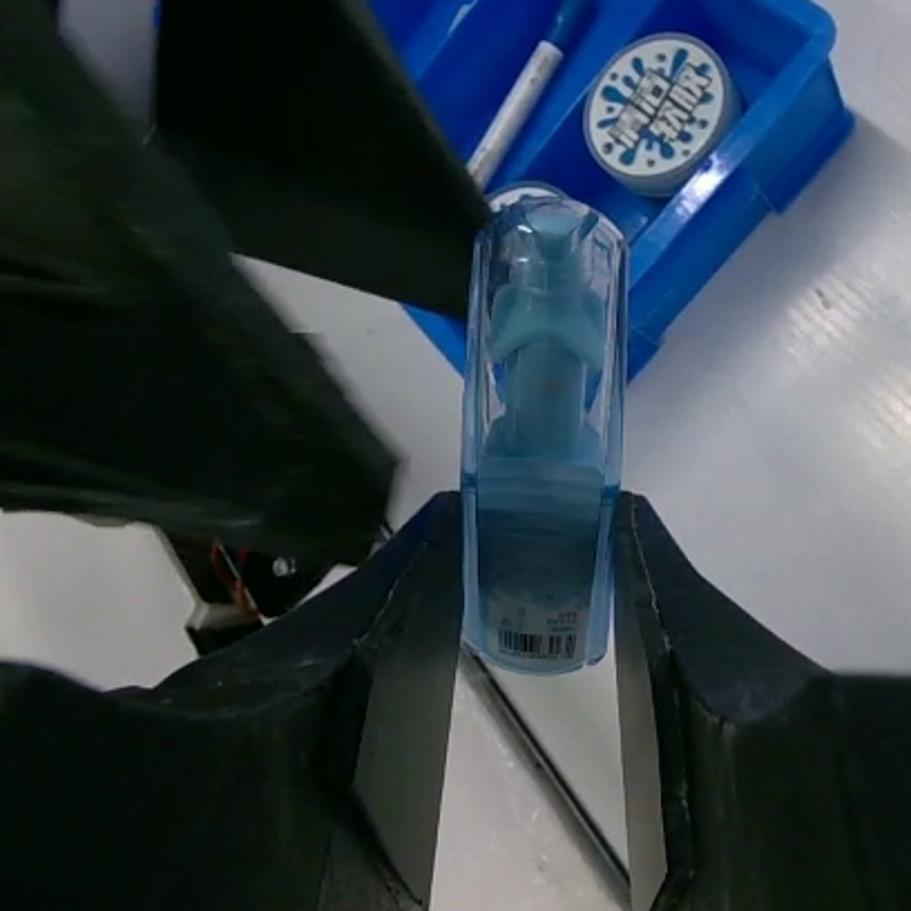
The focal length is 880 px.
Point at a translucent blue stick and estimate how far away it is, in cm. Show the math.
Position in the image: (548, 434)
Endpoints: (463, 426), (622, 432)
Span in the image = sqrt((622 - 463)**2 + (432 - 426)**2) = 159 px
Real span ~ 2.4 cm
Depth = focal length * real span / span in the image = 880 * 2.4 / 159 = 13.3 cm
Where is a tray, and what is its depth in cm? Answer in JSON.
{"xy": [778, 7], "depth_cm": 32.9}
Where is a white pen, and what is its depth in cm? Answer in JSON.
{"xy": [534, 85], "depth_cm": 45.4}
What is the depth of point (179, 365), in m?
0.09
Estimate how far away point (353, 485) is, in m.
0.09
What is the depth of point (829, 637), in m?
0.37
